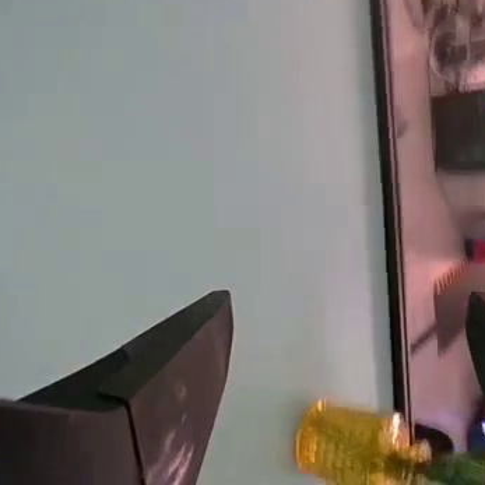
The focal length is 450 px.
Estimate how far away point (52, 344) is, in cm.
22.4
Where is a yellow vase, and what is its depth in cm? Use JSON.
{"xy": [354, 450], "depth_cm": 36.2}
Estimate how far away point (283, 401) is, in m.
0.374
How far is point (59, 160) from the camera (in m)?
0.222
